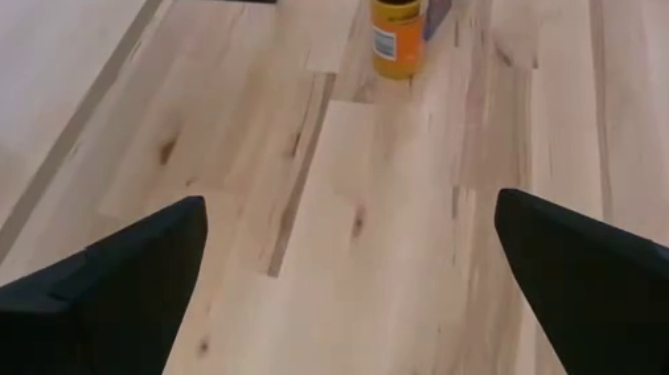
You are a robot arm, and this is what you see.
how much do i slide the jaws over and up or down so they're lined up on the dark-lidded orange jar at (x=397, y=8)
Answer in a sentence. Depth aside, aligning with the dark-lidded orange jar at (x=397, y=8) needs a move of 54 millimeters to the right and 40 millimeters up.
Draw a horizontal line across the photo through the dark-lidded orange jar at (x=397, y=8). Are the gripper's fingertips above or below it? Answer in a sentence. The gripper's fingertips appear below the dark-lidded orange jar at (x=397, y=8) in the photo.
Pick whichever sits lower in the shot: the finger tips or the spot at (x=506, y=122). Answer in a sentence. The finger tips are lower in the shot.
